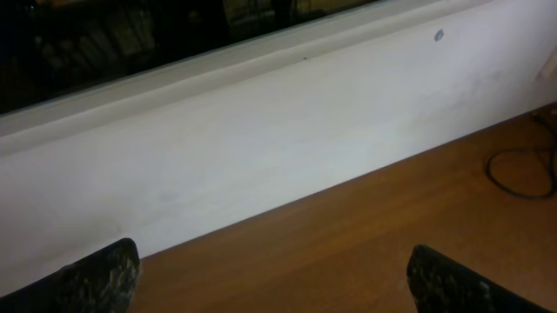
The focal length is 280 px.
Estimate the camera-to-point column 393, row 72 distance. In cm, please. 49.1
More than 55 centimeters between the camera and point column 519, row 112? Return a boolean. True
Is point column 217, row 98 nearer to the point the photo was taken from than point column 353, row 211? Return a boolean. True
